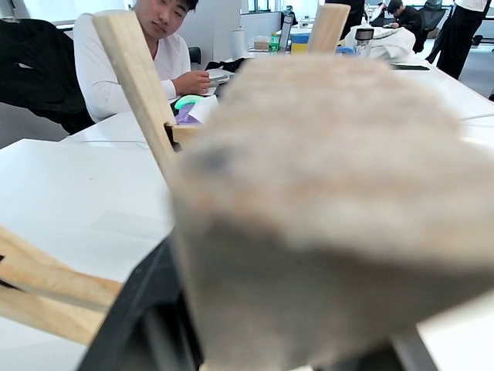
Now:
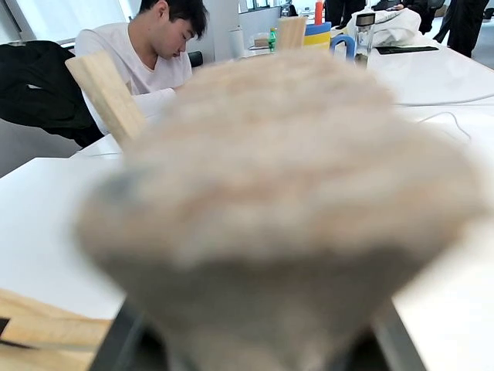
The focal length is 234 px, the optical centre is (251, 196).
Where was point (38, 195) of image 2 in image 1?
[27, 177]
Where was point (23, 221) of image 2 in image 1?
[10, 203]
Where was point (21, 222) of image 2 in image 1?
[8, 205]
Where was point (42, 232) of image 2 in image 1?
[31, 216]
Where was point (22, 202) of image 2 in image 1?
[9, 183]
